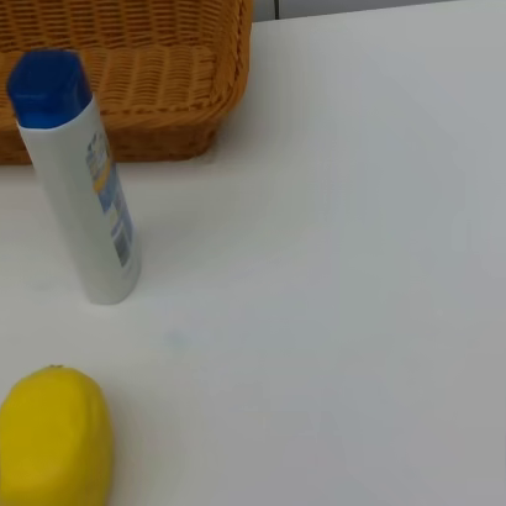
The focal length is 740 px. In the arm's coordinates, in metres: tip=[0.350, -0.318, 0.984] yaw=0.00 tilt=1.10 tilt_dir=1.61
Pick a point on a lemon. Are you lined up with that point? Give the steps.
Lemon: pixel (56, 441)
Where the gripper would land if lowered vertically: below the image
Error right in the image ~ -0.103 m
Error up in the image ~ 0.095 m
Image right, in the arm's axes = (cos(yaw), sin(yaw)) = (cos(0.00), sin(0.00)) = (1.000, 0.000)
Image up, in the arm's axes = (-sin(yaw), cos(yaw)) = (0.000, 1.000)
Move = error right * image right + error up * image up = -0.103 * (1.000, 0.000) + 0.095 * (0.000, 1.000) = (-0.103, 0.095) m
Goal = tip + move = (0.350, -0.318) + (-0.103, 0.095) = (0.247, -0.223) m
Distance to move = sqrt((-0.103)**2 + 0.095**2) = 0.140 m
Lined up (within 0.02 m)? 0.140 >= 0.02, so no
